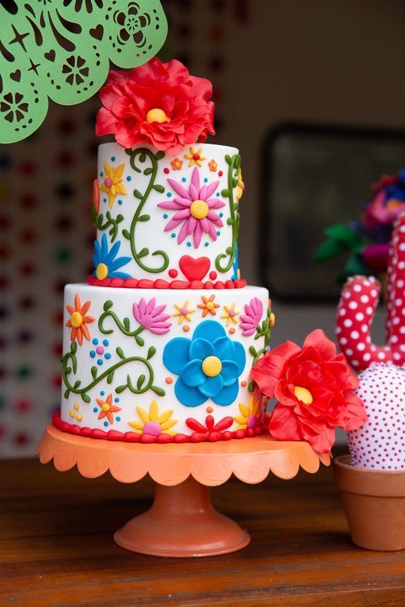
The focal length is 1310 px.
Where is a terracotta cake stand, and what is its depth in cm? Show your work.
Pixel: (181, 485)
Edge pixels: (41, 460), (327, 465)
Size in the image = √((327 − 41)² + (465 − 460)²) = 286 px
Physical size ≈ 27.6 cm
Distance from the camera = focal length × physical size / size in the image = 1310 × 27.6 / 286 = 126.4 cm
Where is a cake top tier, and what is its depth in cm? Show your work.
Pixel: (164, 185)
Edge pixels: (152, 59), (174, 286)
Size in the image = √((174 − 152)² + (286 − 59)²) = 228 px
Physical size ≈ 22.6 cm
Distance from the camera = focal length × physical size / size in the image = 1310 × 22.6 / 228 = 129.9 cm
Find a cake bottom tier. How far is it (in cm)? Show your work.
Pixel: (161, 363)
Edge pixels: (62, 367), (264, 351)
Size in the image = √((264 − 62)² + (367 − 351)²) = 203 px
Physical size ≈ 19.8 cm
Distance from the camera = focal length × physical size / size in the image = 1310 × 19.8 / 203 = 127.8 cm
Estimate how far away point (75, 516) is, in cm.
139.9
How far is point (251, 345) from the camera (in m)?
1.309
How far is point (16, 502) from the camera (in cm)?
143.7
